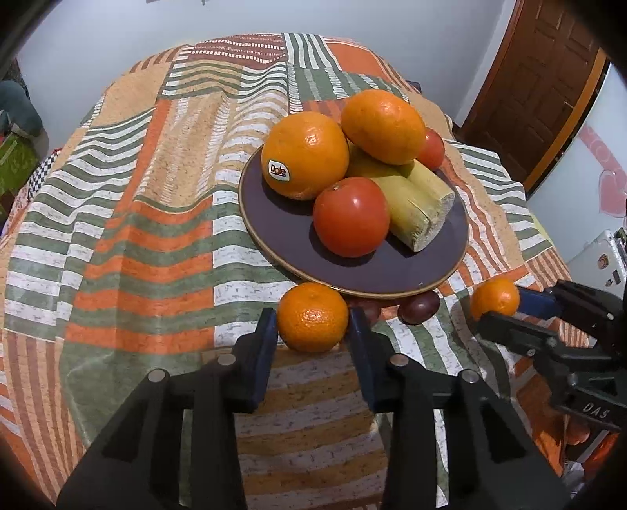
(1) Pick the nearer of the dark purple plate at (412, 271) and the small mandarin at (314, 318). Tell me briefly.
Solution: The small mandarin.
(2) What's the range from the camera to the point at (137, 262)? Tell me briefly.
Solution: Maybe 12.9 cm.
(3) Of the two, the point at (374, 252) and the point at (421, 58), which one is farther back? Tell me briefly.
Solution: It would be the point at (421, 58).
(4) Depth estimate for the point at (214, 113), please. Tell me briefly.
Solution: Close to 23.0 cm.
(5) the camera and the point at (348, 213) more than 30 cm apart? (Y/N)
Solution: N
